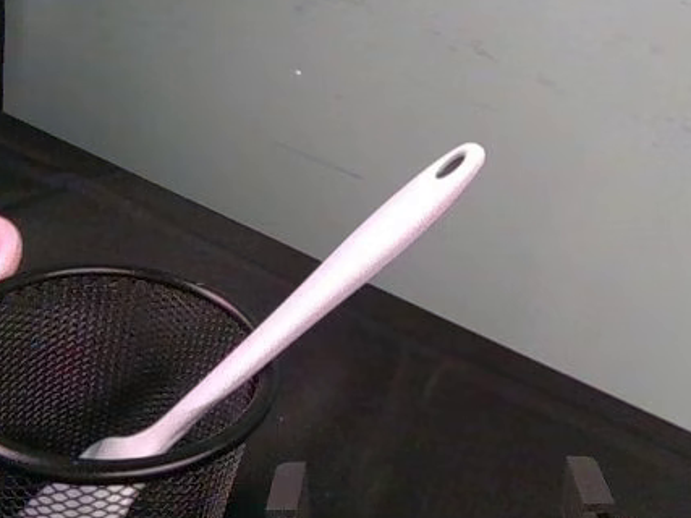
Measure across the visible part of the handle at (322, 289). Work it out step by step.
Physical span ~ 13.2 cm
Edge pixels: (152, 440), (482, 149)
Apparent span = sqrt((482 - 152)**2 + (440 - 149)**2) = 440 px
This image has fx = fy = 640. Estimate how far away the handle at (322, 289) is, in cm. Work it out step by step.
Distance from the camera = focal length * physical span / apparent span = 640 * 13.2 / 440 = 19.2 cm
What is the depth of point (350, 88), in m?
0.724
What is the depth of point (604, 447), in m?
0.376
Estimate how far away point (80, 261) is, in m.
0.372
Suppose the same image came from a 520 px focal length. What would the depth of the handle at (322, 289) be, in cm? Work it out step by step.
Distance from the camera = focal length * physical span / apparent span = 520 * 13.2 / 440 = 15.6 cm
